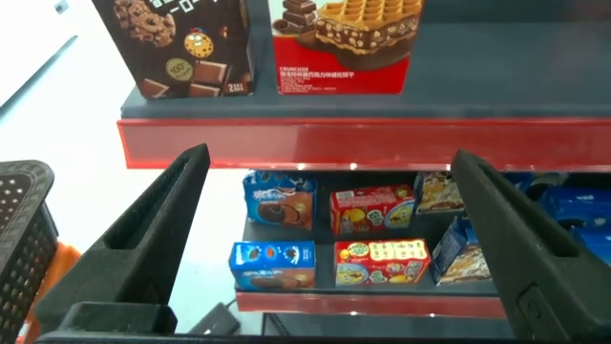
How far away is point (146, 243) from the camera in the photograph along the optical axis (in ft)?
0.265

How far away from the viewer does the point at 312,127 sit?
9.57 inches

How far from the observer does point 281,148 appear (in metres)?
0.255

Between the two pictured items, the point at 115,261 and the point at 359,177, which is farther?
the point at 359,177

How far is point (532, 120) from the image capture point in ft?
0.760

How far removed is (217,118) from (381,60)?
134 mm

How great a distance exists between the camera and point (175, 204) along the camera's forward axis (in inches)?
3.77

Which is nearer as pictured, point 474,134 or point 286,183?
point 474,134

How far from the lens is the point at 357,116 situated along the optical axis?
0.799 feet

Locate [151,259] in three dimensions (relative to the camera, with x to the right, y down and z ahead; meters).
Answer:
(-0.040, 0.022, 0.081)

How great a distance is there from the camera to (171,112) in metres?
0.253

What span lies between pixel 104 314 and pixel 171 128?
0.210m

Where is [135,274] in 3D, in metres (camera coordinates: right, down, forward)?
(-0.041, 0.024, 0.074)

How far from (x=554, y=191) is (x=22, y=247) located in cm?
70.4

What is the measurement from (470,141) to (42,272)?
1.304ft

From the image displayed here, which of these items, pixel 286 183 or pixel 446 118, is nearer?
pixel 446 118

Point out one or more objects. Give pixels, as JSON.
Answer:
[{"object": "black mesh plastic basket", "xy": [19, 238]}]

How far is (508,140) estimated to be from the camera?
23.9cm
